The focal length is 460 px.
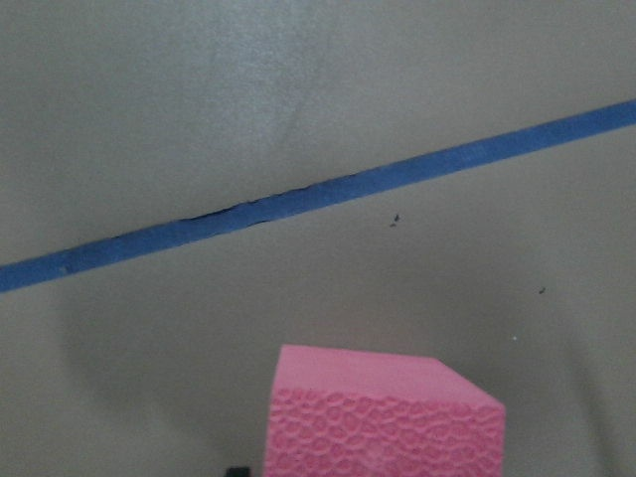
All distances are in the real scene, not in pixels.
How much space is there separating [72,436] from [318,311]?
0.102m

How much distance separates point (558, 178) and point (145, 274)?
0.167 metres

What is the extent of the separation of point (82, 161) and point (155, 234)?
0.040m

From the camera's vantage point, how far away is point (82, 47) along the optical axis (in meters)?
0.180

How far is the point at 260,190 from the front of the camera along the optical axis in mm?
179

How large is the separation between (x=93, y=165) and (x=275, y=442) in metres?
0.126

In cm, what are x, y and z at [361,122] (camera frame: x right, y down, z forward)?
(1.7, -4.5, 18.2)

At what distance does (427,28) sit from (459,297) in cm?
10.9

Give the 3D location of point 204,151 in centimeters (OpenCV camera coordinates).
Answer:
(-4.5, -3.3, 17.9)

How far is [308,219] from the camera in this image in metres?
0.179

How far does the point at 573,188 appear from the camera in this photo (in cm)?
18.4

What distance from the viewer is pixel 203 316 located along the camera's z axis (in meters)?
0.175

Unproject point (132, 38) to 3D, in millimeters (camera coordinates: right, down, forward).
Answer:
(-74, -78, 181)

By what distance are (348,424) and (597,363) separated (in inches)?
4.74

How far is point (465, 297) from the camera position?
179 millimetres

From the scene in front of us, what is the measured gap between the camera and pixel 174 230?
0.176m

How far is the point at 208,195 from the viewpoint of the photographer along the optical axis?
0.178 metres

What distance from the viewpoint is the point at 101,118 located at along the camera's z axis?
0.585 ft
